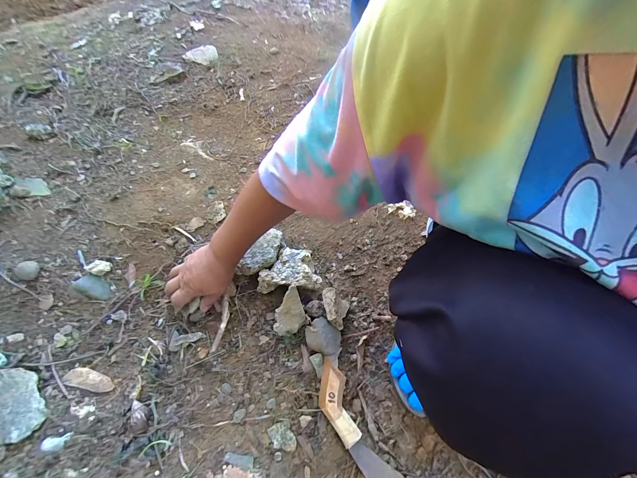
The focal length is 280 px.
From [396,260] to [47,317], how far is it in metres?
0.651

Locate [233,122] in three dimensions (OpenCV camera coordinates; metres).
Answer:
(-0.215, -0.294, 0.700)

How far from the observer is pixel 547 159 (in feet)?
0.430

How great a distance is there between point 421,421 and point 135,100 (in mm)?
997

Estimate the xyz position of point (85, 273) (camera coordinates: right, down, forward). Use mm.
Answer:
(-443, 65, 524)

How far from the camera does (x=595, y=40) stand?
105mm

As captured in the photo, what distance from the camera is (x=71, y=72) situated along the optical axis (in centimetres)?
86.1

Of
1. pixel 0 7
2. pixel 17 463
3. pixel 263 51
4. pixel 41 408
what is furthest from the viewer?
pixel 0 7

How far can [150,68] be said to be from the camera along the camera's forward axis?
83.0 centimetres

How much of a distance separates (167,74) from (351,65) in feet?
2.730

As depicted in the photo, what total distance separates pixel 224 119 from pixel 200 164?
0.492 ft

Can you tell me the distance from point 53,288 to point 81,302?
64 mm

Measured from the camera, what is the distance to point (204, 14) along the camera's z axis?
1069 millimetres

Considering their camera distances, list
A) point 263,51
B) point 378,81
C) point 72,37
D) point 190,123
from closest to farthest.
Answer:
point 378,81, point 190,123, point 263,51, point 72,37

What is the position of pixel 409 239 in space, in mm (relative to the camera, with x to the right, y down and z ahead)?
(186, 1, 564)

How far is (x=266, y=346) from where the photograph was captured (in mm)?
480

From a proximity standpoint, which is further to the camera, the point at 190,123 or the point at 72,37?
the point at 72,37

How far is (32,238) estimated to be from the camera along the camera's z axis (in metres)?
0.559

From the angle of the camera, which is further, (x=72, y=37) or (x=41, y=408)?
(x=72, y=37)

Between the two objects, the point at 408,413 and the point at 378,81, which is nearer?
the point at 378,81

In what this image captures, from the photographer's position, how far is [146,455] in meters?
0.391

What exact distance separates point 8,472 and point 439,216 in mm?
607

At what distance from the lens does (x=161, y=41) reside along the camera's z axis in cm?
94.4
